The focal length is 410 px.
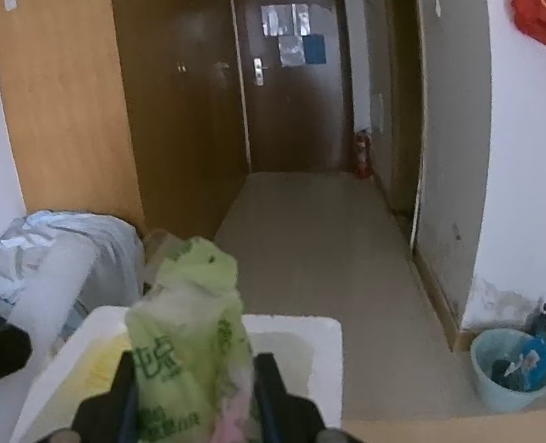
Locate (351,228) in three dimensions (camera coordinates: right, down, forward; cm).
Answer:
(53.0, 4.1, 269.7)

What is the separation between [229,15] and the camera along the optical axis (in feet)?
10.96

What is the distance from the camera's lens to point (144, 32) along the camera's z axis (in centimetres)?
154.0

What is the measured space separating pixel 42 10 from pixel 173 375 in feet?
5.48

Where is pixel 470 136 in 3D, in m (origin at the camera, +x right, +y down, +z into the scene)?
(0.750, -0.326, 1.384)

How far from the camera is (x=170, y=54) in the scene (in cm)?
184.6

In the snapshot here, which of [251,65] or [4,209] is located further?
[251,65]

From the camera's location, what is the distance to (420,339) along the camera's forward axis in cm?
160.6

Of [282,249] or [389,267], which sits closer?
[389,267]

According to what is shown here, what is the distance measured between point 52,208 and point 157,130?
574 mm

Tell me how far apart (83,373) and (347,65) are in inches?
148.45

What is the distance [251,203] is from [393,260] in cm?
130.0

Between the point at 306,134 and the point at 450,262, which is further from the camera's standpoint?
the point at 306,134

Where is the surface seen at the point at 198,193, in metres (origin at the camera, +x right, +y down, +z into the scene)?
(-0.423, -0.163, 2.310)

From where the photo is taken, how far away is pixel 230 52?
3280 mm

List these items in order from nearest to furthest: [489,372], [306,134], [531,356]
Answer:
[531,356] < [489,372] < [306,134]

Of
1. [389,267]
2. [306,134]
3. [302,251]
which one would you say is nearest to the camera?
[389,267]

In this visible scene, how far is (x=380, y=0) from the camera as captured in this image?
2.60m

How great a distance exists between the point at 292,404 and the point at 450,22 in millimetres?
1716

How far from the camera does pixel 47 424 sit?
0.583 ft

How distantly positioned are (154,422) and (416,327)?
5.851ft

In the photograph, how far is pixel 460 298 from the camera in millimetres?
1500

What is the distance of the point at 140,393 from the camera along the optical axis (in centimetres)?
9.6
